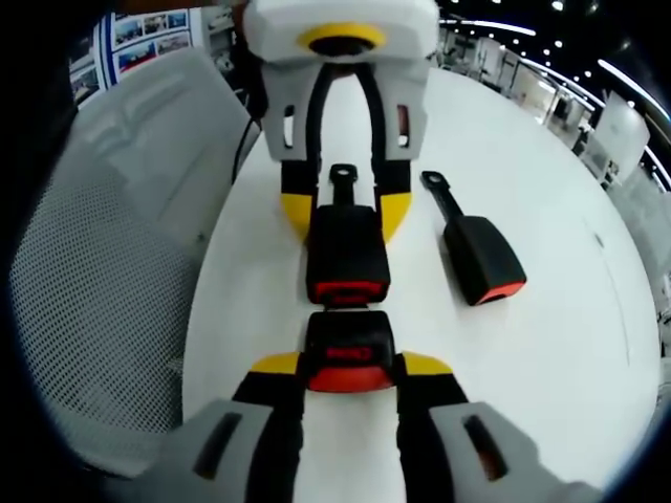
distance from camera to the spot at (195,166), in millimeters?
184
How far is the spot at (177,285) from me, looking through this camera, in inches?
6.1
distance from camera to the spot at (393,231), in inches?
6.1
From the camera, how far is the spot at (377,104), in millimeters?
104
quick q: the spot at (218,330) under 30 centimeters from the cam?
Yes.
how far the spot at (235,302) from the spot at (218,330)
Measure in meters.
0.025
